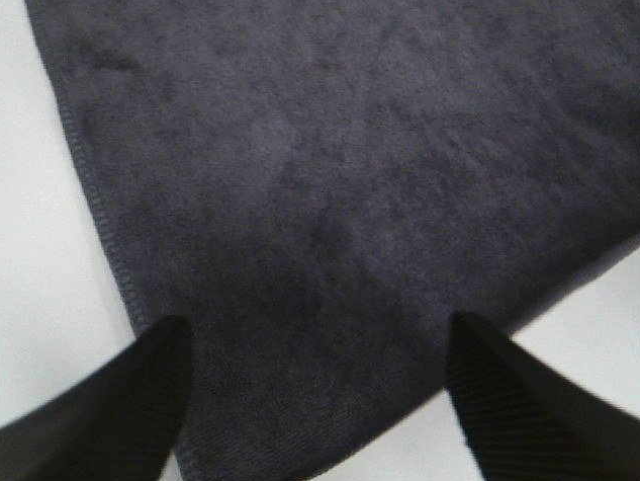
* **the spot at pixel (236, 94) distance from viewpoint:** 9.3in
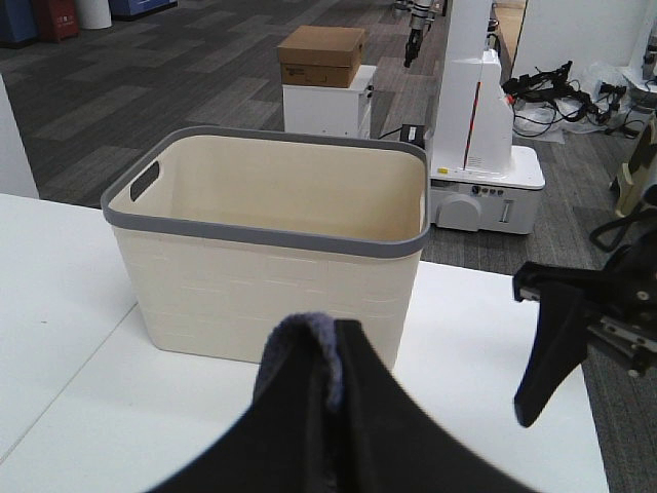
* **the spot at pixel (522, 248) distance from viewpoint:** 87.4in
